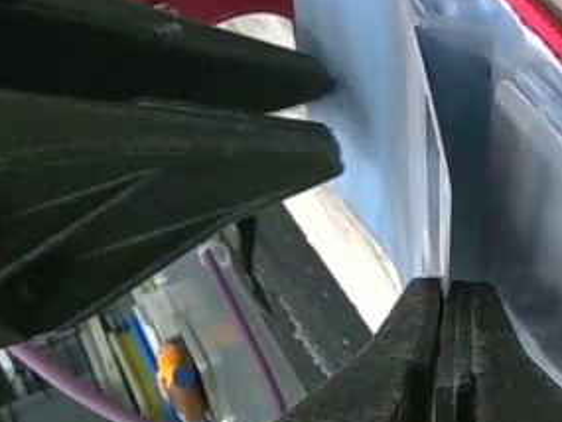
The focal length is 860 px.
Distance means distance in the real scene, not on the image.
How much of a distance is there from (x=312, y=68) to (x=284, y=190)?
0.029 meters

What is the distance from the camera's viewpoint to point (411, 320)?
0.118m

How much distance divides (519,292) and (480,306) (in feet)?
0.059

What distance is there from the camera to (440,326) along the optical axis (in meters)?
0.118

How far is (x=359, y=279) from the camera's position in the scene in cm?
27.3

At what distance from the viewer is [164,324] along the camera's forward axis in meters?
0.912

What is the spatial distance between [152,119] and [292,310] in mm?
215

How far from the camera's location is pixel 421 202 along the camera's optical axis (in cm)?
17.2

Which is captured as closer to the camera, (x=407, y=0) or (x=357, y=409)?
(x=357, y=409)

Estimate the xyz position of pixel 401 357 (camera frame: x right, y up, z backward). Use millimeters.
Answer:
(15, -18, -103)

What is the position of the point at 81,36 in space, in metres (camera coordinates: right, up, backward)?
(-0.039, 0.035, -0.186)

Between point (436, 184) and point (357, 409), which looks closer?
point (357, 409)

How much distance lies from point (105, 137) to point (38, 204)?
0.025 metres

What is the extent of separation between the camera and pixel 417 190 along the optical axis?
0.172 m

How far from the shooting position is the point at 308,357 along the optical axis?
1.245 feet

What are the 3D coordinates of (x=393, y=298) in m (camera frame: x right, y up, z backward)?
(0.033, -0.025, -0.248)

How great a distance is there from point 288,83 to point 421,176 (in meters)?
0.046

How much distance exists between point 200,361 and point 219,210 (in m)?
0.662

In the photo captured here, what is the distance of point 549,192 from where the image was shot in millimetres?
121

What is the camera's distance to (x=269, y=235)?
14.83 inches
